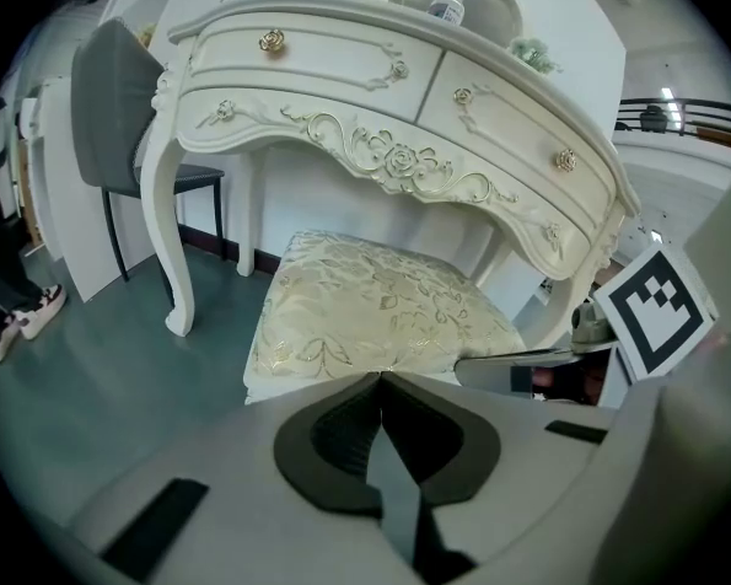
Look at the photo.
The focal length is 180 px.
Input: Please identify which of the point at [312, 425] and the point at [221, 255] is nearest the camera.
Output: point at [312, 425]
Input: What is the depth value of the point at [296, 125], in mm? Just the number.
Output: 174
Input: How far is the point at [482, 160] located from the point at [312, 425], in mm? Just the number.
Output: 301
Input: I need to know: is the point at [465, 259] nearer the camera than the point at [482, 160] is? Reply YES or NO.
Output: NO
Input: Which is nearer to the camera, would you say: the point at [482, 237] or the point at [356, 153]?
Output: point at [356, 153]
